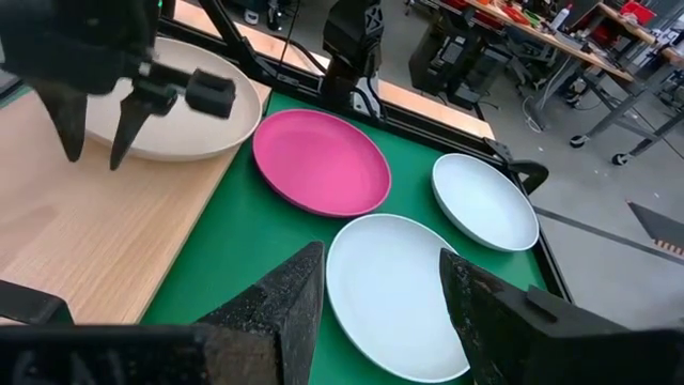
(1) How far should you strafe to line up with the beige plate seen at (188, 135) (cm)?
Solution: Close to 17.9 cm to the left.
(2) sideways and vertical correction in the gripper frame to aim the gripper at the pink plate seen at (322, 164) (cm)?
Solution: Shift 4.2 cm to the left and 7.1 cm down.
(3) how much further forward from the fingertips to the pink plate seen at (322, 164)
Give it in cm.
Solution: Close to 36.4 cm.
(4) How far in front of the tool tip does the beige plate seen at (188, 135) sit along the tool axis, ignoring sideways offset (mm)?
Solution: About 273 mm.
